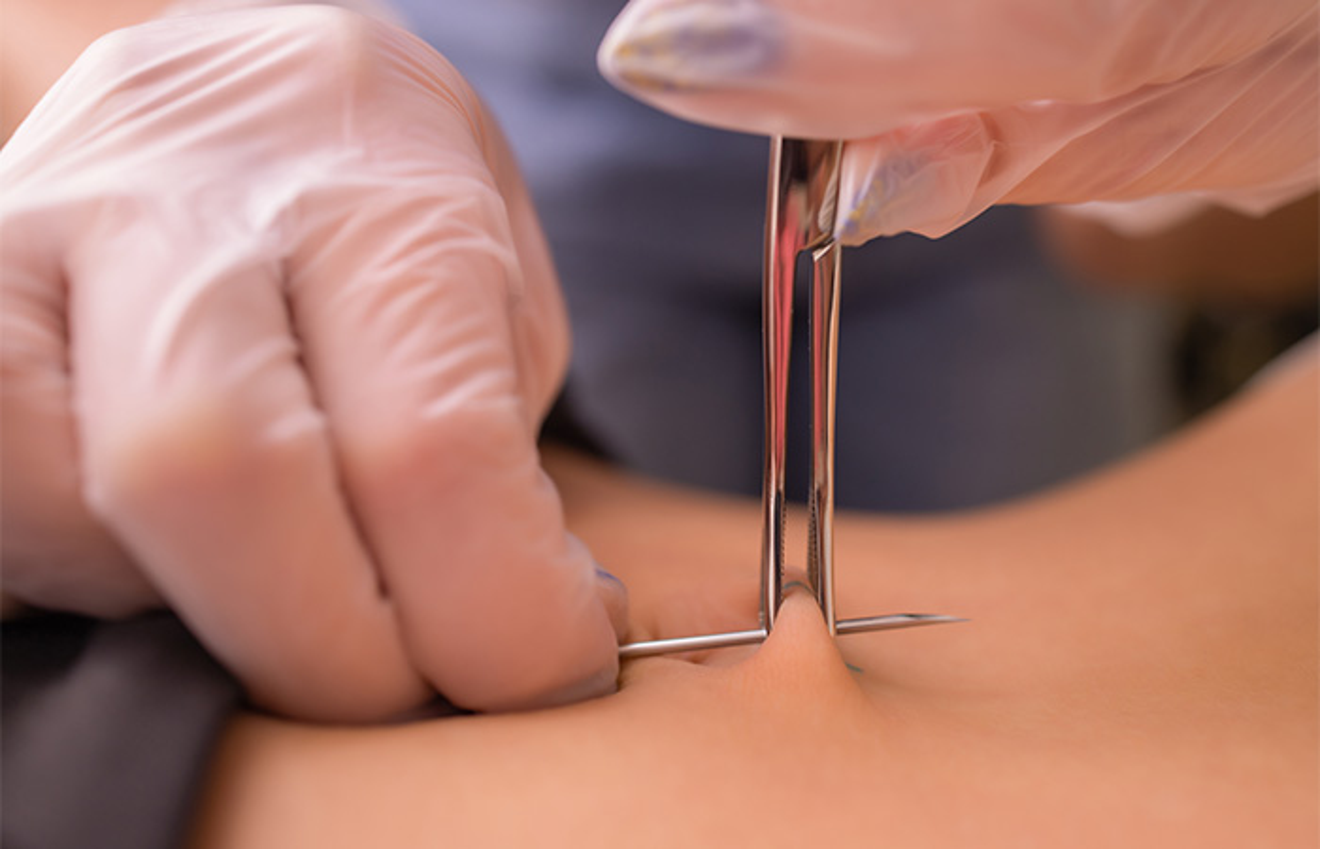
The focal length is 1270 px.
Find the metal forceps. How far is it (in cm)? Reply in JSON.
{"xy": [785, 244], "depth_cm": 12.5}
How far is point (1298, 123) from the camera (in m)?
0.150
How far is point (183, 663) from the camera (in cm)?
10.4
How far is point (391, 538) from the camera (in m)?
0.104
